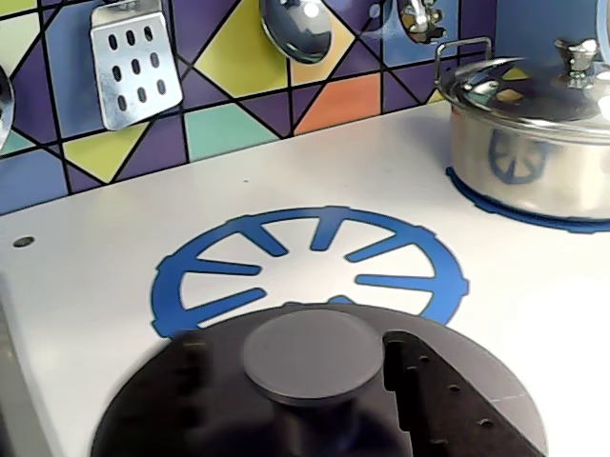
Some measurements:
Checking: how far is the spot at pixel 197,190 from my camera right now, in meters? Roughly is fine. 0.28
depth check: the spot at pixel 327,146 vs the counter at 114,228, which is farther spot at pixel 327,146
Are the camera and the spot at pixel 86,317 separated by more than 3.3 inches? Yes
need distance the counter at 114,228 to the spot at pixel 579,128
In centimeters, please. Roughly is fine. 19
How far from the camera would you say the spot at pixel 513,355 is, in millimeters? 170
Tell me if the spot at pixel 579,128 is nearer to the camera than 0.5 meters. Yes
